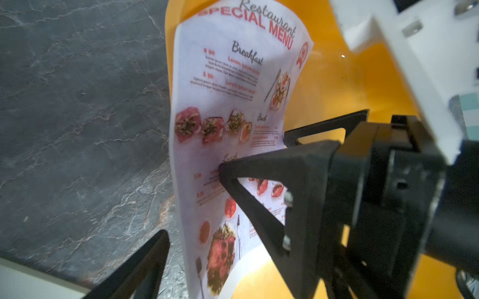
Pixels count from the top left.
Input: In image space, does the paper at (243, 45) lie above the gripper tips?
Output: Yes
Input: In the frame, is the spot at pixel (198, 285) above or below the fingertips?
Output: Below
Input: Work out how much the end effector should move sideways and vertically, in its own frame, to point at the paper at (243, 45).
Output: Right 0.1 centimetres, then up 9.3 centimetres
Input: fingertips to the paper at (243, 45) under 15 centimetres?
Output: Yes
